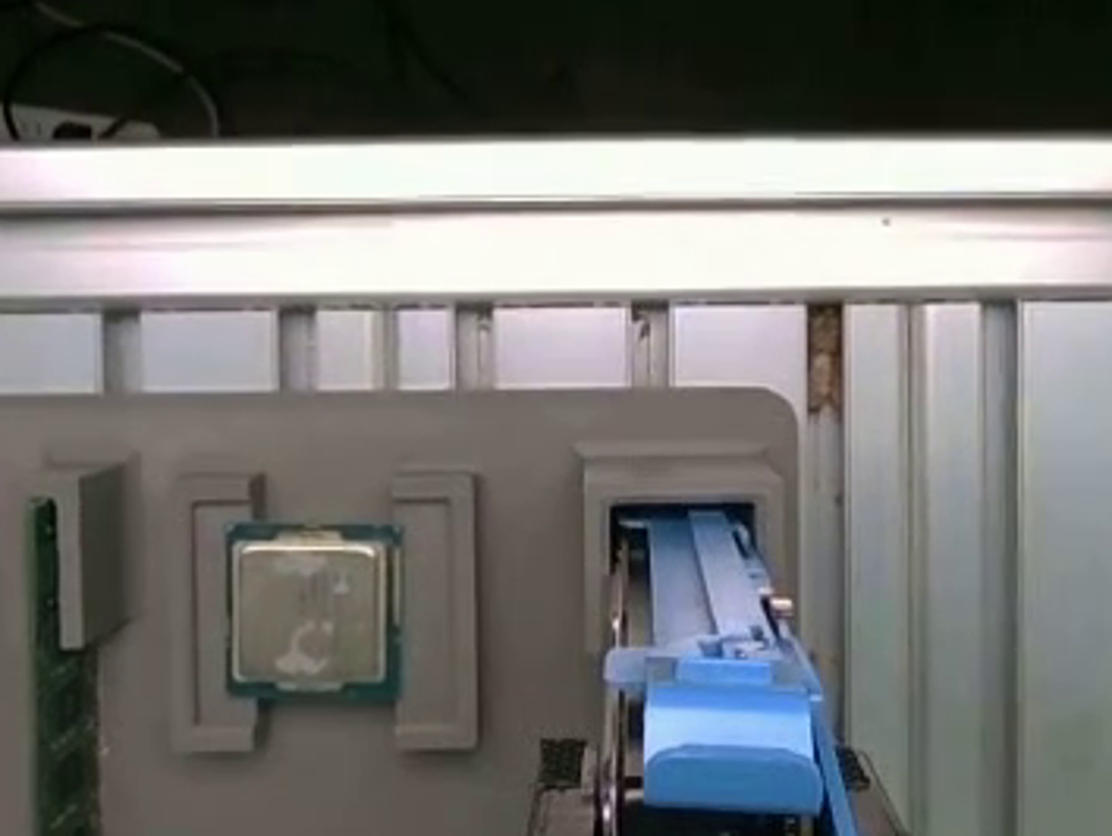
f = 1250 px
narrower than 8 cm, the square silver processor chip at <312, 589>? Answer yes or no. Yes.
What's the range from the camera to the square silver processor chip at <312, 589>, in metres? About 0.262 m.
